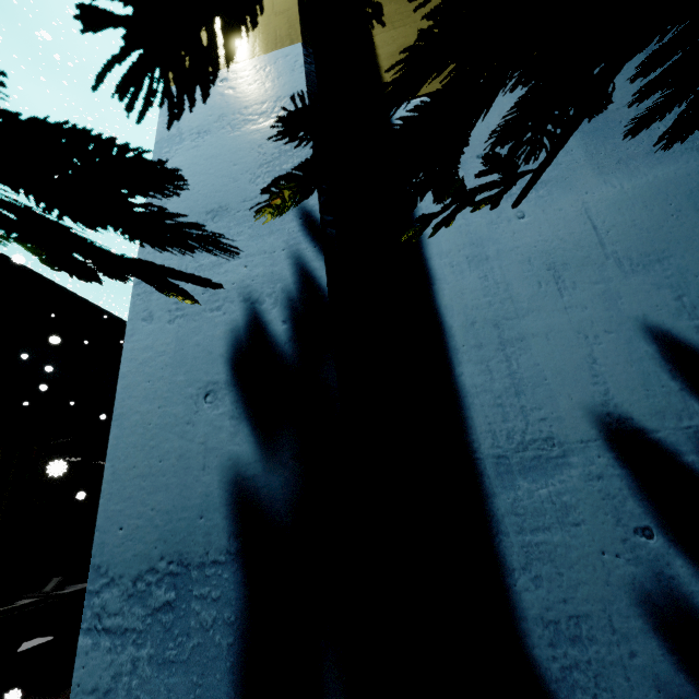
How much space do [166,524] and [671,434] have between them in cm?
189

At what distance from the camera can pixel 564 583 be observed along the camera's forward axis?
50.0 inches

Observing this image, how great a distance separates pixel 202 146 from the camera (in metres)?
1.86

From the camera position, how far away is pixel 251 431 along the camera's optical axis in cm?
121

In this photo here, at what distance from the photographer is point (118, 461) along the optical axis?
1281 mm

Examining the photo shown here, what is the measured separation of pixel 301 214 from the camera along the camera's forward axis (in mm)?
1526

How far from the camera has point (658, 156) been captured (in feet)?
5.94

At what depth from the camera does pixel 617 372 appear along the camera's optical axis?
4.87ft

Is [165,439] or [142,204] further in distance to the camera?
[165,439]

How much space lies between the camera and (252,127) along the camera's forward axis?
1.82m

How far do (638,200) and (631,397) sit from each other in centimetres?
103

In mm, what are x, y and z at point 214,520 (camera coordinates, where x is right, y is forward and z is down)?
(-435, 1127, 551)

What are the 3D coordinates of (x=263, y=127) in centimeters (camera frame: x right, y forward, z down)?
(-44, 180, -115)

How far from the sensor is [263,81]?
195 centimetres

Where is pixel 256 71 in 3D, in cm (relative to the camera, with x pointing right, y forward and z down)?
(-53, 200, -159)

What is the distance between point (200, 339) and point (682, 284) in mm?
2100

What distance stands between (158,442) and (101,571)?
0.43 m

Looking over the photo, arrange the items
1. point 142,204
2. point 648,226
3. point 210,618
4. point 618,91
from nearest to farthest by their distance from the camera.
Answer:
point 142,204, point 210,618, point 648,226, point 618,91

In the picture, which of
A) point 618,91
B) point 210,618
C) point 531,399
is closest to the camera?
point 210,618

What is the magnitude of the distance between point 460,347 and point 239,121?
165cm

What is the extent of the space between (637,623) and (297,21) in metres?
3.31

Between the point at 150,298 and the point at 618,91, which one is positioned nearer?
the point at 150,298
